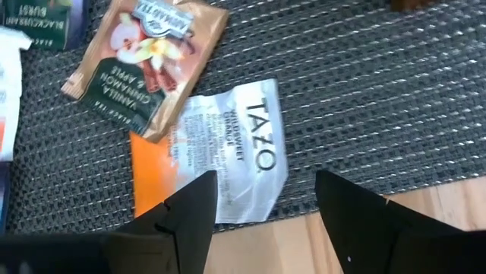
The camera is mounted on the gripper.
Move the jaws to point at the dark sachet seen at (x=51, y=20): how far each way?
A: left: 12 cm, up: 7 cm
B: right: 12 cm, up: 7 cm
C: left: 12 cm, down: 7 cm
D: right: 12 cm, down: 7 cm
A
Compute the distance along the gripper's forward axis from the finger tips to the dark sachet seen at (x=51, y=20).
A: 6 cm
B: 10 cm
A
